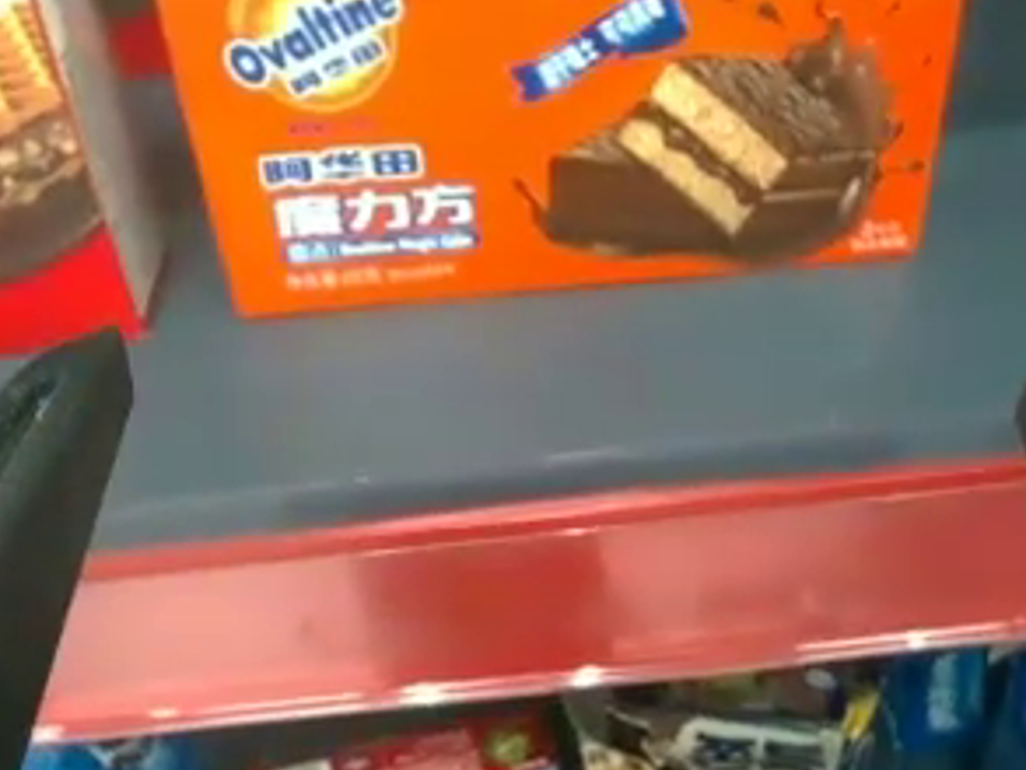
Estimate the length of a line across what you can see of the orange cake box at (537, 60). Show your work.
Actual span ≈ 17.1 cm
Opposite edges: (179, 95), (956, 20)
Apparent span = √((956 - 179)² + (95 - 20)²) = 781 px
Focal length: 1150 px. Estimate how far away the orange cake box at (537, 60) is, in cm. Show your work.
Depth = focal length · actual span / apparent span = 1150 · 17.1 / 781 = 25.2 cm
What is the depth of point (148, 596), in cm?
23.4
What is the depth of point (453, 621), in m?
0.236
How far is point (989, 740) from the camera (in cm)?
56.5
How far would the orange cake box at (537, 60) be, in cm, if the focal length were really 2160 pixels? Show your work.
Depth = focal length · actual span / apparent span = 2160 · 17.1 / 781 = 47.3 cm
